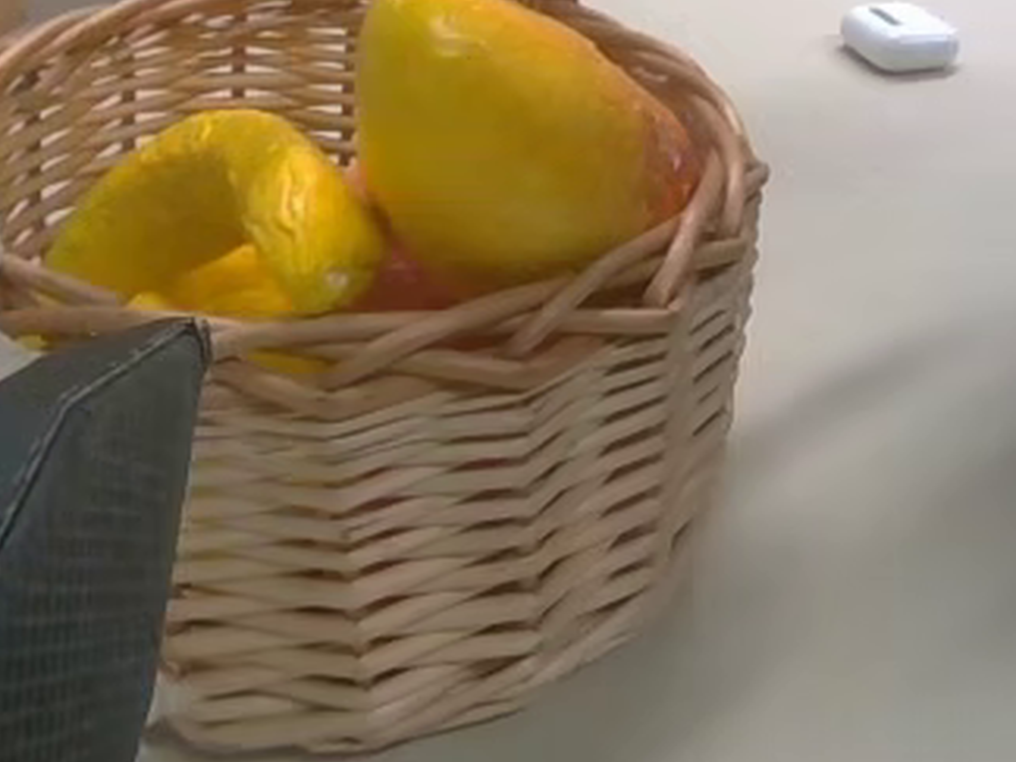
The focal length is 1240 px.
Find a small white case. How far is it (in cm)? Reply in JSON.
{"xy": [901, 39], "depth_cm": 56.5}
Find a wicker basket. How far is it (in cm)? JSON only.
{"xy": [440, 512], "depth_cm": 20.6}
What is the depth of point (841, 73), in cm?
55.9
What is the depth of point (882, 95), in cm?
53.8
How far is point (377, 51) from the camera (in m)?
0.216
